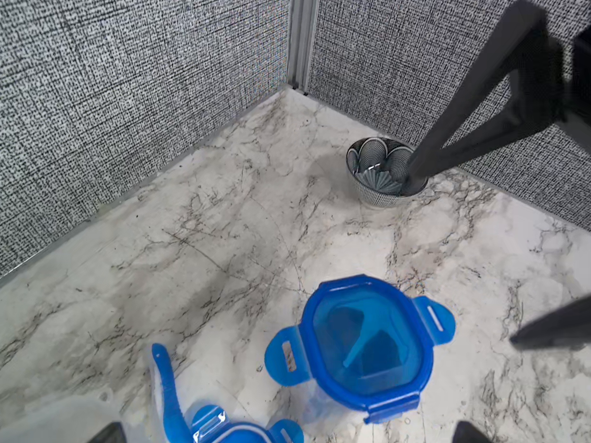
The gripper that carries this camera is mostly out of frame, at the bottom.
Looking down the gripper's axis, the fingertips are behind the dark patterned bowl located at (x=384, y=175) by 41.7 centimetres.
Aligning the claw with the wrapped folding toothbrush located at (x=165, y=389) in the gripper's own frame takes 10.7 centimetres left and 15.0 centimetres down.
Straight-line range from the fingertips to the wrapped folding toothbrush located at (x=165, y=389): 23.7 centimetres.
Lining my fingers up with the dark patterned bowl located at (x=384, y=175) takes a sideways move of 15.4 centimetres right.
